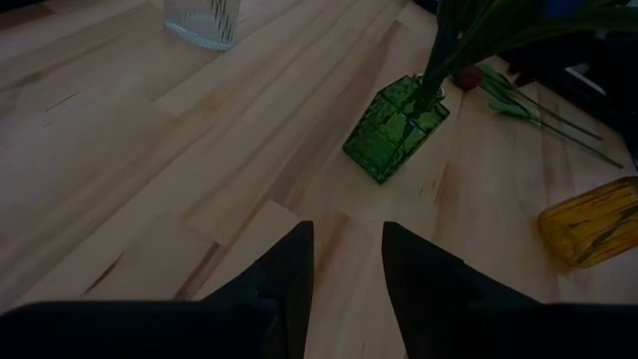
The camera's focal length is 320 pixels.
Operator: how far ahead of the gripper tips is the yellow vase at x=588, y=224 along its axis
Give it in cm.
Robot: 18.3
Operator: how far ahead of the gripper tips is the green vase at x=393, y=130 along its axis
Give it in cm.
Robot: 16.6
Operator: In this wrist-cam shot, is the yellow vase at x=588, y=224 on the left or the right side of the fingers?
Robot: right
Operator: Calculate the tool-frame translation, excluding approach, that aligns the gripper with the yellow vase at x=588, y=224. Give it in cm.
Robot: right 25.0 / down 9.0
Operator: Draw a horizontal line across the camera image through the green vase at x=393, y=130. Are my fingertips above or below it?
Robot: below
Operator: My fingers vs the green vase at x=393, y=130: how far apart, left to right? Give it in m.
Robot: right 0.048
